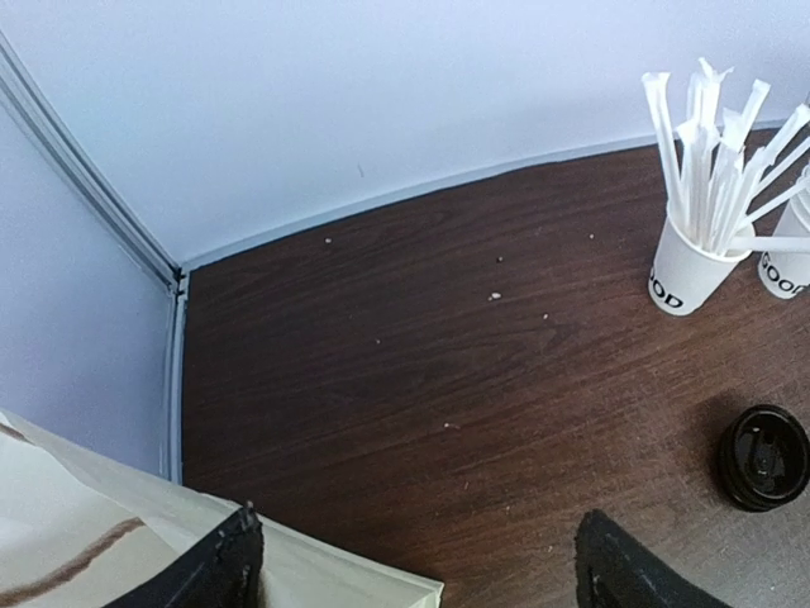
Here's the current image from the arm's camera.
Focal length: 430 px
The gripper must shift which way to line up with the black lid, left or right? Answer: The answer is right.
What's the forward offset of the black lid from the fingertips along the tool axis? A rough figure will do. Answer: The black lid is 5 inches ahead.
